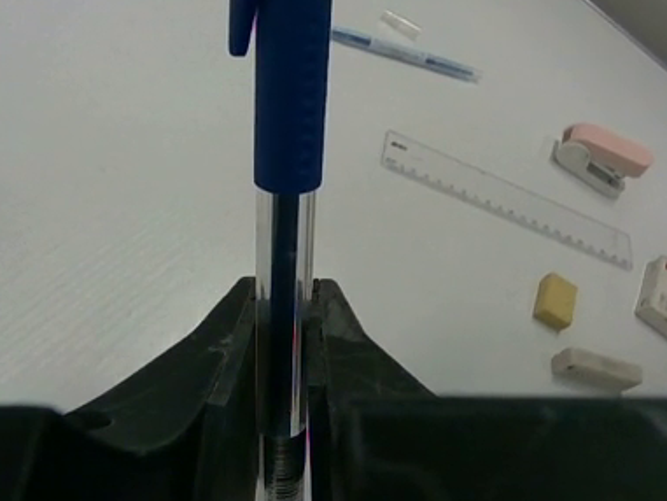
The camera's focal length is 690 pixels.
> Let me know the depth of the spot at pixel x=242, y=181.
I'd say 41.4 cm.
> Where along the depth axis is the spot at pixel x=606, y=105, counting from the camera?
Maybe 61.0 cm.
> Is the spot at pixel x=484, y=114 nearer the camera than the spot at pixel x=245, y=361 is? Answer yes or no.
no
